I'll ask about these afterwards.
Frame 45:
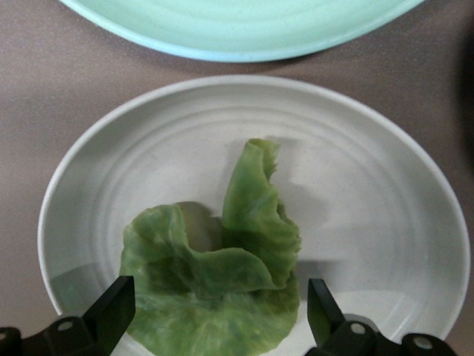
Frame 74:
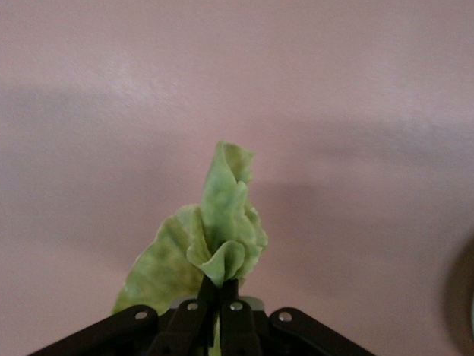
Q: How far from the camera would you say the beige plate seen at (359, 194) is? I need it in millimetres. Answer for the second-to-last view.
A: 129 millimetres.
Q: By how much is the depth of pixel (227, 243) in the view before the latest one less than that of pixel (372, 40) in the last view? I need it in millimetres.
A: 93 millimetres.
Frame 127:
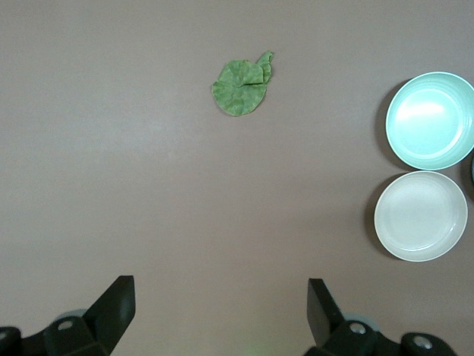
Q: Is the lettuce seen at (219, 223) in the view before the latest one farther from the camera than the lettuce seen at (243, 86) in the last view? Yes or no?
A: No.
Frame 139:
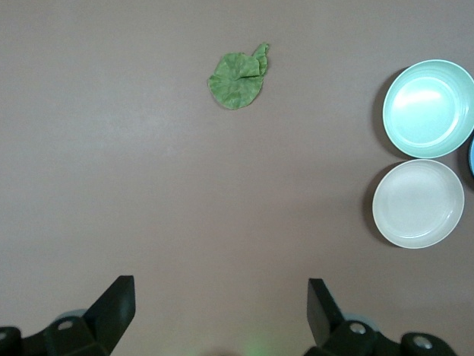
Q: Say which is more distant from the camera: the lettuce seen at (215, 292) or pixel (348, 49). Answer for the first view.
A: The lettuce seen at (215, 292).
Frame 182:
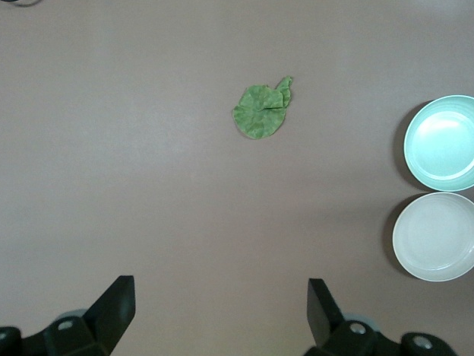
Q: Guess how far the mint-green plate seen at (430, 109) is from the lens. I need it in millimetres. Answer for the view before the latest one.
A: 614 millimetres.
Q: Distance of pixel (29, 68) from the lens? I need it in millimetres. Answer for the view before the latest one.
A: 624 millimetres.
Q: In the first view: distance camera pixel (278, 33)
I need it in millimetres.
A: 102 millimetres.
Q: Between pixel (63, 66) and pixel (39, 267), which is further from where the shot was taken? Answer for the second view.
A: Pixel (39, 267).
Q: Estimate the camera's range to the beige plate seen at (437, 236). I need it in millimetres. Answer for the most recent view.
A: 635 millimetres.
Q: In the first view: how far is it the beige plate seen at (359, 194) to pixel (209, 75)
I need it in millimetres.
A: 84 millimetres.
